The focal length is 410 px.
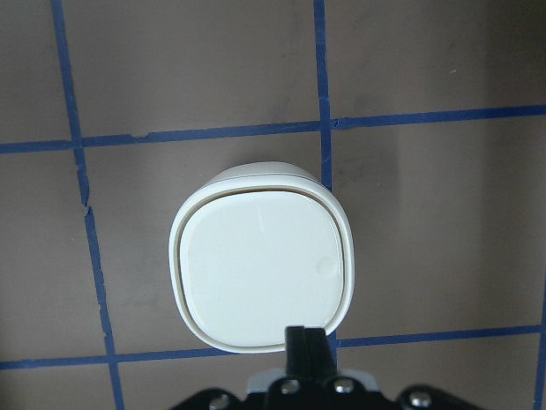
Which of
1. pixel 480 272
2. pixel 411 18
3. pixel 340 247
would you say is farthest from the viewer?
pixel 480 272

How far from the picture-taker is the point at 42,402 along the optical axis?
47.3 cm

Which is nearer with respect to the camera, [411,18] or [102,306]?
[411,18]

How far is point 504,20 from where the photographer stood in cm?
37.7

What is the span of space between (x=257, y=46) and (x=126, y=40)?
0.398ft

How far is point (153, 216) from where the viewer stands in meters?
0.420

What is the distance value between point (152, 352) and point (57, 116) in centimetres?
26.7

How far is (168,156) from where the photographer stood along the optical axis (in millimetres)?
406

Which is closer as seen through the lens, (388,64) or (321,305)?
(321,305)

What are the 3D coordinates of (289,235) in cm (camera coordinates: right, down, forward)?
(1.2, 2.2, 28.5)

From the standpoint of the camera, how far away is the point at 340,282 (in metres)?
0.294

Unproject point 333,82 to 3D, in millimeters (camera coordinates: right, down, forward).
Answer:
(58, -118, 390)

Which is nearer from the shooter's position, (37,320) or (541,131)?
(541,131)

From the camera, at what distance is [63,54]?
1.244ft

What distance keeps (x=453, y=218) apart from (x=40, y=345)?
469 millimetres

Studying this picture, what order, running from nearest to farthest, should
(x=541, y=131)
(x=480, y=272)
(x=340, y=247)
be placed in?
(x=340, y=247) < (x=541, y=131) < (x=480, y=272)

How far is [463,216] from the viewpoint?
0.422 meters

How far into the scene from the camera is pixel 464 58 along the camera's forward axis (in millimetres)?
385

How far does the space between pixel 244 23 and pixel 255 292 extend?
0.807ft

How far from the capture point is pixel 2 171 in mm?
406

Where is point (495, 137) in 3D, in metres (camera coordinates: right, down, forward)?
(0.222, -0.068, 0.403)

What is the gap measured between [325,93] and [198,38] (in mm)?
130

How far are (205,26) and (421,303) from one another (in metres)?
0.361
